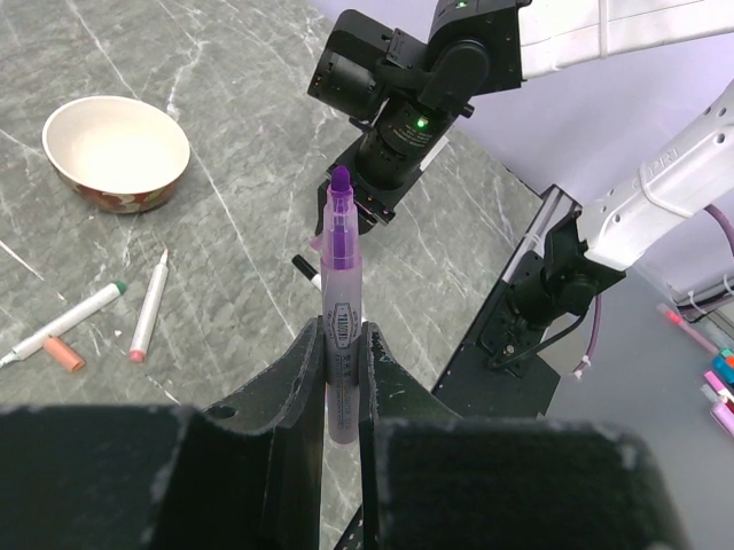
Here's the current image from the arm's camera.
distance from camera to the spot at (362, 34) in meters? 0.334 m from the camera.
Tell me the distance between the spot at (426, 533) and the spot at (78, 379). Give it in meters. Somewhere around 0.401 m.
The spot at (260, 352) vs the spot at (712, 100): is the first one nearer the camera? Yes.
Is the spot at (588, 34) more remote from the camera than the spot at (78, 379)? No.
What distance separates the spot at (362, 34) from the spot at (712, 100) in meters? Approximately 0.527 m.
Say whether the spot at (304, 164) is located less than 0.4 m from the camera that shot this. No.
